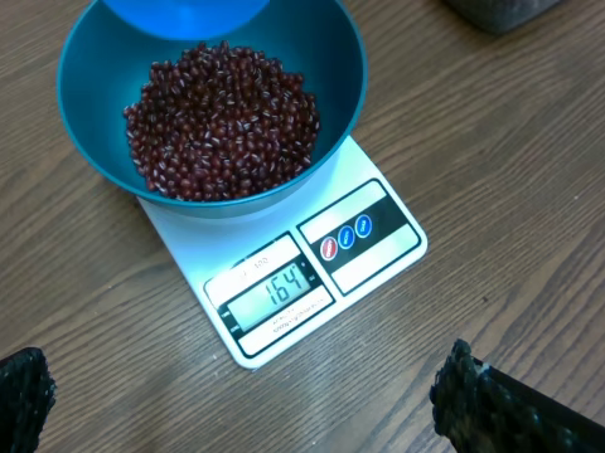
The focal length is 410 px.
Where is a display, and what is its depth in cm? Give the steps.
Position in the image: (284, 285)
Endpoints: (235, 318), (303, 274)
Size in pixels = sqrt((303 - 235)^2 + (318 - 274)^2) = 81 px
Physical size ≈ 5.2 cm
Depth = focal length * physical size / size in pixels = 410 * 5.2 / 81 = 26.3 cm
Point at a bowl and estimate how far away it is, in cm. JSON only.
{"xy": [304, 30], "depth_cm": 26.4}
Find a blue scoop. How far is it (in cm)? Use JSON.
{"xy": [175, 19], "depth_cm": 27.0}
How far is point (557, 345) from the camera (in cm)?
26.7
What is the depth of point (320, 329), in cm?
27.2
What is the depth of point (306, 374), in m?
0.263
